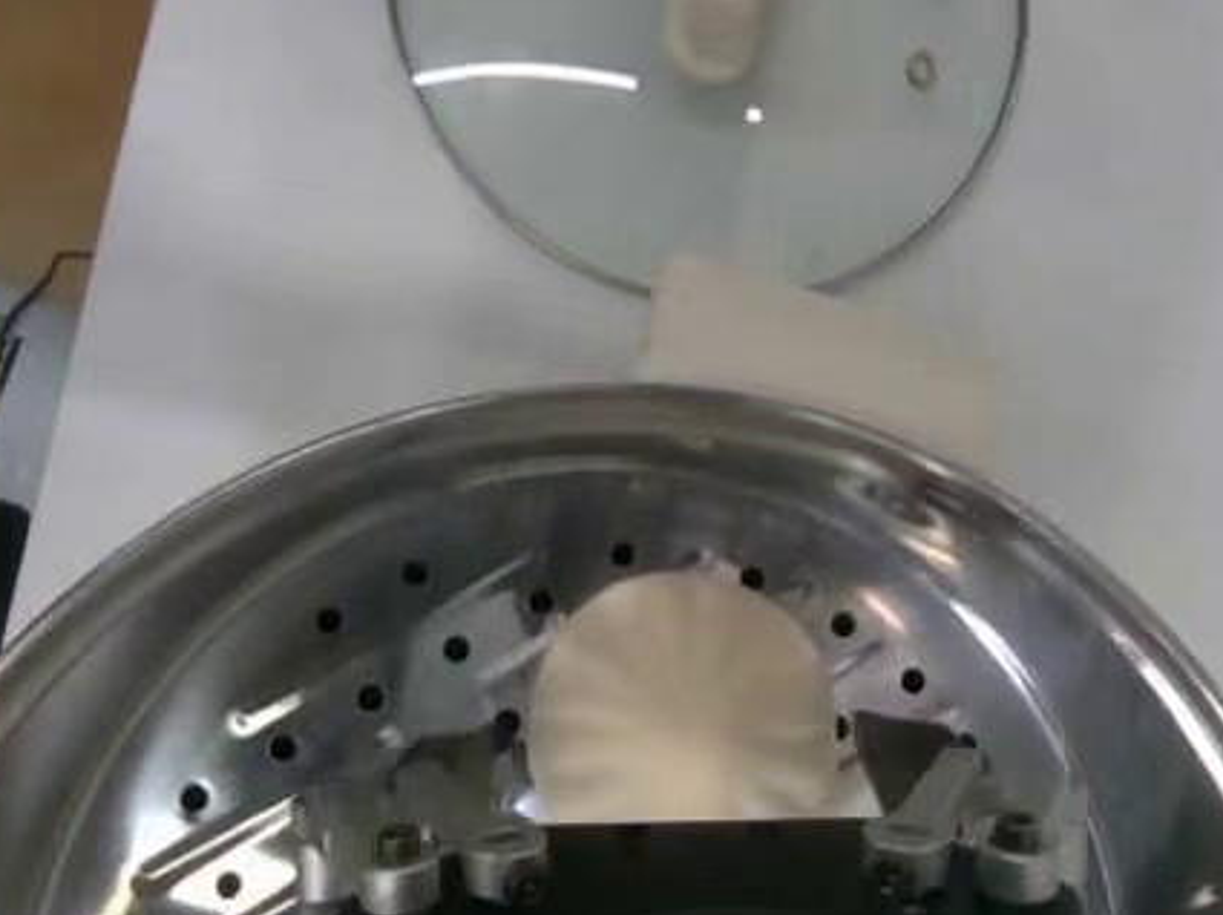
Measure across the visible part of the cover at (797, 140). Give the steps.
True size ≈ 24.7 cm
Endpoints: (438, 140), (994, 140)
Size in pixels = 994 - 438 = 556 px
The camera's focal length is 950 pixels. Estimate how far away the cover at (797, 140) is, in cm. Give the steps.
Depth = focal length * true size / size in pixels = 950 * 24.7 / 556 = 42.2 cm
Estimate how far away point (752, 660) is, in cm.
23.2
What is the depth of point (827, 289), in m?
0.42
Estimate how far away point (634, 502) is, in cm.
25.0
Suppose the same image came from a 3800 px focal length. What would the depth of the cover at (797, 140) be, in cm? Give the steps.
Depth = focal length * true size / size in pixels = 3800 * 24.7 / 556 = 168.8 cm
